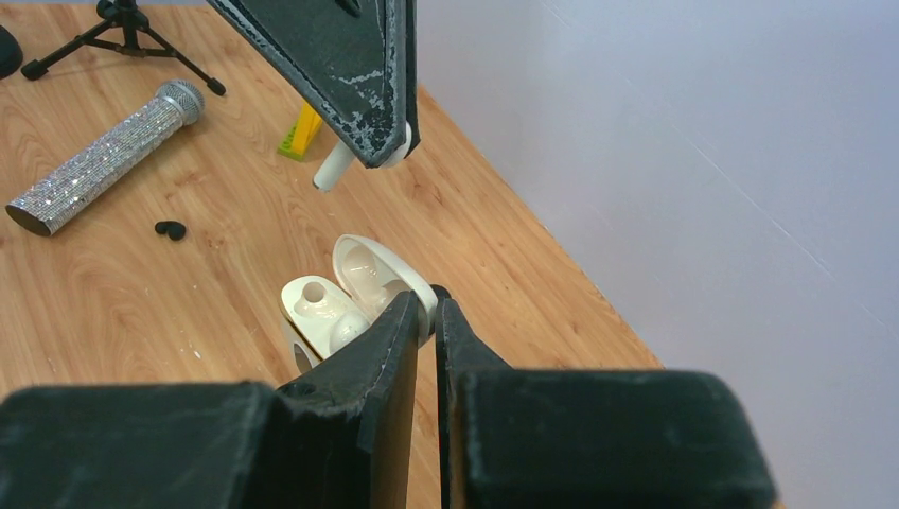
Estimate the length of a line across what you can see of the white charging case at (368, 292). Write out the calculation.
Physical size ≈ 5.0 cm
Edge pixels: (282, 313), (423, 279)
Size in pixels = sqrt((423 - 282)^2 + (313 - 279)^2) = 145 px
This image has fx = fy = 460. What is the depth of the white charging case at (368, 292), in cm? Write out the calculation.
Depth = focal length * physical size / size in pixels = 460 * 5.0 / 145 = 15.9 cm
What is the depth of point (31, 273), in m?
0.391
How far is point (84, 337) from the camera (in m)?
0.378
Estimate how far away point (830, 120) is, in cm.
42.2
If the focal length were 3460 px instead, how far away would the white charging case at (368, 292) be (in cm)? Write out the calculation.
Depth = focal length * physical size / size in pixels = 3460 * 5.0 / 145 = 119.3 cm
